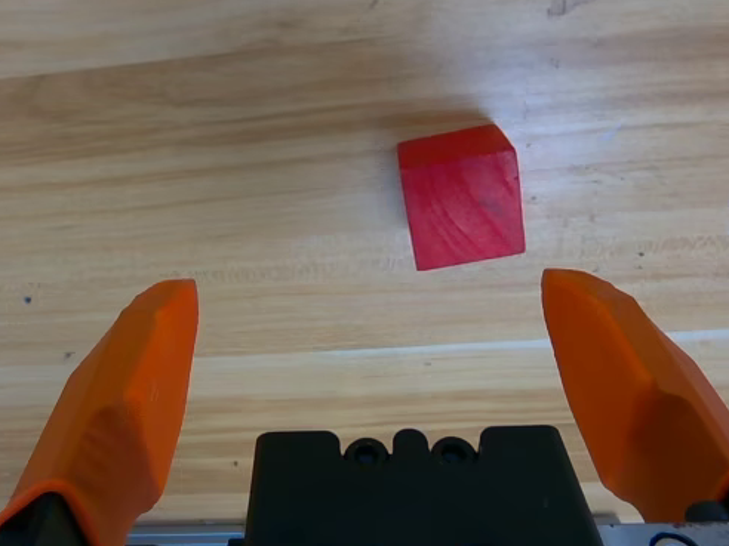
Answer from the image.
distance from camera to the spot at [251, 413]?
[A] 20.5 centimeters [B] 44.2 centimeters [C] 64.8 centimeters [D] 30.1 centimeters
D
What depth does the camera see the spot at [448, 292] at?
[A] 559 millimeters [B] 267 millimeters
B
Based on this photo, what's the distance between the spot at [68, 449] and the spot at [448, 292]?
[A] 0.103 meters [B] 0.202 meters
B
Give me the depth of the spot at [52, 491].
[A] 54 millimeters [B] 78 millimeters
B
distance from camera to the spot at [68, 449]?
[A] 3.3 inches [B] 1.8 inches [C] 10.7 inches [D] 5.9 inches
A
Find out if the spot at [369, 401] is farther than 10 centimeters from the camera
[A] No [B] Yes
B
